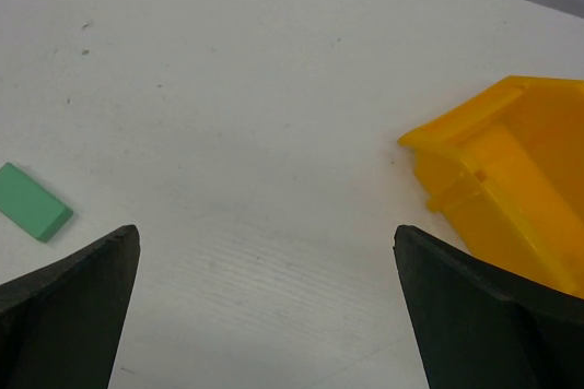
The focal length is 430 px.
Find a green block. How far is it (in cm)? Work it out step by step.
Location: (11, 191)
Endpoints: (12, 219), (39, 185)
Size in pixels = sqrt((39 - 12)**2 + (219 - 185)**2) = 43 px
Real size ~ 2.9 cm
Distance = focal length * real size / size in pixels = 430 * 2.9 / 43 = 29.0 cm
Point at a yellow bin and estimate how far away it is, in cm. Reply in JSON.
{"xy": [517, 164], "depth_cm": 36.1}
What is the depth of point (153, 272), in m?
0.30
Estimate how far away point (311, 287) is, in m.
0.31
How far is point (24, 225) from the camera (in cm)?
29.3
